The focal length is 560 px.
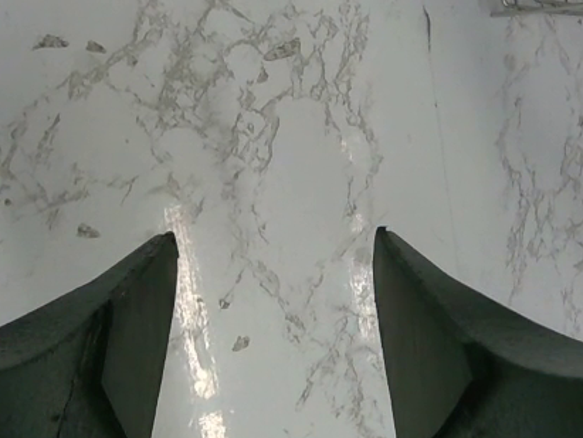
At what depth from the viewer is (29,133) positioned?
0.828ft

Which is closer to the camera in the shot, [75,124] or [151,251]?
[151,251]

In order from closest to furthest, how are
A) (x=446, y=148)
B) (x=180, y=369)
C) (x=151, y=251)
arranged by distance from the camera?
(x=151, y=251)
(x=180, y=369)
(x=446, y=148)

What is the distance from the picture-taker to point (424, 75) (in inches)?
14.57

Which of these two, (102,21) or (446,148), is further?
(446,148)

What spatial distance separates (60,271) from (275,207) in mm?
120

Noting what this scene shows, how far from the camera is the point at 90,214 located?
0.881 feet

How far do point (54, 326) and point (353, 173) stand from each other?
273 mm

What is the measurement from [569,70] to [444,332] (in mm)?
437

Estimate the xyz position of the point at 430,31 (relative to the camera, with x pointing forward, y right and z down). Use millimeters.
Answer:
(371, 95, -128)

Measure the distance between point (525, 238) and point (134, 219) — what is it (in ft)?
0.97

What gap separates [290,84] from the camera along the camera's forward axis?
0.32 metres

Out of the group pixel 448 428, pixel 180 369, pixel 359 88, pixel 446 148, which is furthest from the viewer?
pixel 446 148

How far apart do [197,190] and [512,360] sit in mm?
241

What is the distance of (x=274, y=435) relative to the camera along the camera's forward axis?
0.33 m

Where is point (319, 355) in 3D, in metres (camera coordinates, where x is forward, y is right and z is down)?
(0.339, 0.017, 0.081)

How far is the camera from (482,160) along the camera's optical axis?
40.1 centimetres

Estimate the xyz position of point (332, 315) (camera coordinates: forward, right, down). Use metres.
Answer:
(0.342, 0.025, 0.058)

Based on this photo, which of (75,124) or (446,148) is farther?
(446,148)

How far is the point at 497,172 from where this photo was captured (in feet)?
1.34

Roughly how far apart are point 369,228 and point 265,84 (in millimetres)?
112

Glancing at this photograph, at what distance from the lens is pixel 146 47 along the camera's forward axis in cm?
27.7

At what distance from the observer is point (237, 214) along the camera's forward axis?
0.31 metres
